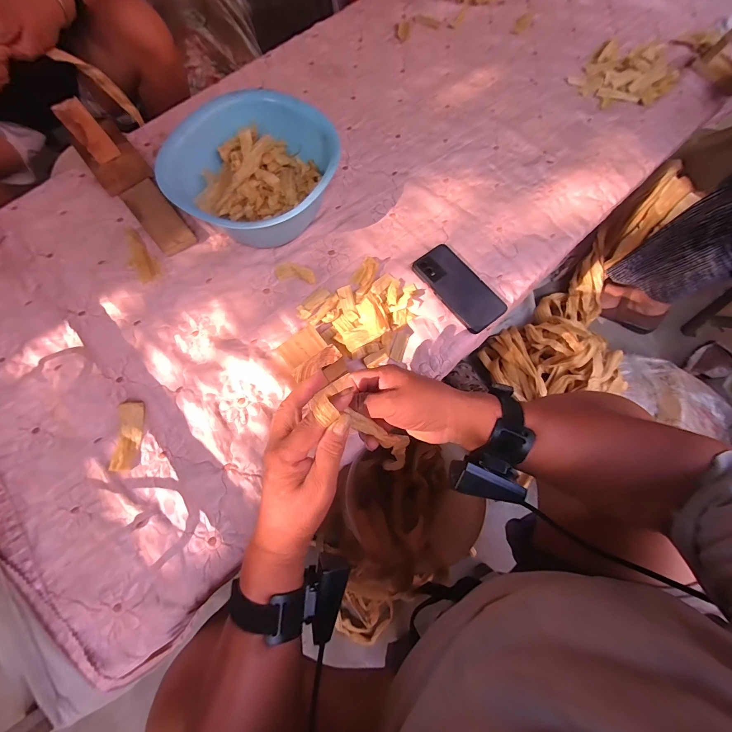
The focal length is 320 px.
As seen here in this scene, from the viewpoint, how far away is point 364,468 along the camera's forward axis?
2.241 feet

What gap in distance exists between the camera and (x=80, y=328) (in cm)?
53.2

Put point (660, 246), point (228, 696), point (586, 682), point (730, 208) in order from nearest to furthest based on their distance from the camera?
point (586, 682), point (228, 696), point (730, 208), point (660, 246)

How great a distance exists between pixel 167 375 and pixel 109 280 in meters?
0.211

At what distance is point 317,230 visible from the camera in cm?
58.3

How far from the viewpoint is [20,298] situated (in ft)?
1.793

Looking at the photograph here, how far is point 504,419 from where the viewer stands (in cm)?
30.3

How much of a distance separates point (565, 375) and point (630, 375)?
15.8cm

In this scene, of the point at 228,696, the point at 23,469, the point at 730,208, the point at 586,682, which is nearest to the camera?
the point at 586,682

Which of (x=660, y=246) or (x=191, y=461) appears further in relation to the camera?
(x=660, y=246)

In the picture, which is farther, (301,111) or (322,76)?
(322,76)

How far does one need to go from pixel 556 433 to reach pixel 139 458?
54.2cm

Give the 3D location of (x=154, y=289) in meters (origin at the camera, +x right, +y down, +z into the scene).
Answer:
(-0.360, -0.130, 0.547)

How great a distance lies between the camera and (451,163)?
63.3 centimetres

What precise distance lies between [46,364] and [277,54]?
78.6cm

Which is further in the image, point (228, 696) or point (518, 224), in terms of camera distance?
point (518, 224)

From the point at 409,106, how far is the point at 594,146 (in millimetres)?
382

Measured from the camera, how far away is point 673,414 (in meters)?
0.671

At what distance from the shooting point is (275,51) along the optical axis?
71.8 centimetres

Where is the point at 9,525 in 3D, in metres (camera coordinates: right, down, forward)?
(-0.498, 0.223, 0.447)

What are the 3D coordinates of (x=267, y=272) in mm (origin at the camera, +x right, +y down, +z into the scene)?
(-171, -162, 558)

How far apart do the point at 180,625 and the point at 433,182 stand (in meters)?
0.826

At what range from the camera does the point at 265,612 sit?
0.265 metres
